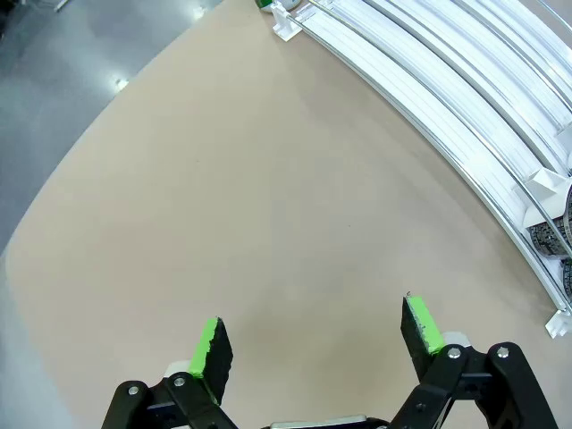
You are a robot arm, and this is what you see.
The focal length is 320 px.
Along the camera's viewing axis, the point at (234,255) is 25.9 cm out.
The distance between the camera and the rack seen at (429,81) comes out to 23.5 cm.
The point at (54,386) is at a depth of 29.4 cm.
Measured from the camera, the point at (323,149) is 25.3 cm away.
The depth of the point at (167,51) is 29.9 cm.
